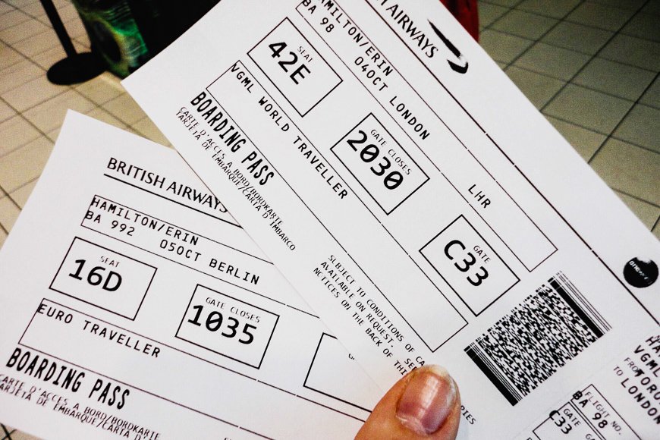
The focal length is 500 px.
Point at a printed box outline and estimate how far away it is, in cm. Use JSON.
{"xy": [92, 303], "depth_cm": 13.9}
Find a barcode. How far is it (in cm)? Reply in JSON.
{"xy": [536, 337], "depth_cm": 12.7}
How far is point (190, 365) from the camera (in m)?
0.136
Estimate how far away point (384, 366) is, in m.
0.132
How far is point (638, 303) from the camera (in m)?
0.124
